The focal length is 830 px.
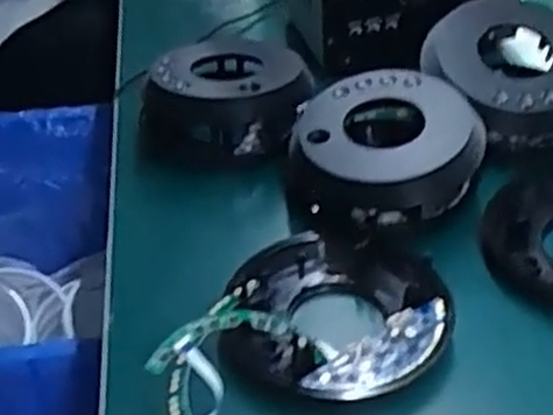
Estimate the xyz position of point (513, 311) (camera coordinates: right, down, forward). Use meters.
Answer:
(0.143, 0.063, 0.501)

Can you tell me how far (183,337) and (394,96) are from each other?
9.56 inches

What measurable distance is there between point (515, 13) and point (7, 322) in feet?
1.830

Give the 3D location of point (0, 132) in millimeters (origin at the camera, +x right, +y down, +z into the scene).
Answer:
(-327, -89, 981)

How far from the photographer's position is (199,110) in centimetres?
57.2

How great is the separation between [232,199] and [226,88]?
79mm

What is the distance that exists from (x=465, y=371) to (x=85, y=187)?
2.118 feet

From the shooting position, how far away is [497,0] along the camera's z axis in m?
0.627

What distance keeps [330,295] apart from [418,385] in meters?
0.094

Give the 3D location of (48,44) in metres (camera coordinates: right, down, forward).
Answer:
(-0.335, -0.239, 1.213)

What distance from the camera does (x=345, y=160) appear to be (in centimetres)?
53.9

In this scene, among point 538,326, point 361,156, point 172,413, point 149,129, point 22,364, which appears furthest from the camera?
point 22,364

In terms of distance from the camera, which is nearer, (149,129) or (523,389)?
(523,389)

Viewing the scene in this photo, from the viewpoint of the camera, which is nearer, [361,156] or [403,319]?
[403,319]

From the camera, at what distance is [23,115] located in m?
0.980

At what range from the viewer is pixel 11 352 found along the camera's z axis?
2.294 ft

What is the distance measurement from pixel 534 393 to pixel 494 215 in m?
0.129

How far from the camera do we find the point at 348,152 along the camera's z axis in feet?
1.788

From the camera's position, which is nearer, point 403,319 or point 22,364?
point 403,319

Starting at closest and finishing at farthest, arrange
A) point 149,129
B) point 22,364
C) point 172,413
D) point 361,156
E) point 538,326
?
point 172,413 < point 538,326 < point 361,156 < point 149,129 < point 22,364

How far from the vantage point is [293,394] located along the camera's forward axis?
1.406 ft

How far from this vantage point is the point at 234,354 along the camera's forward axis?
46.7 cm

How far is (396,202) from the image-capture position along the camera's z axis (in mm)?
523
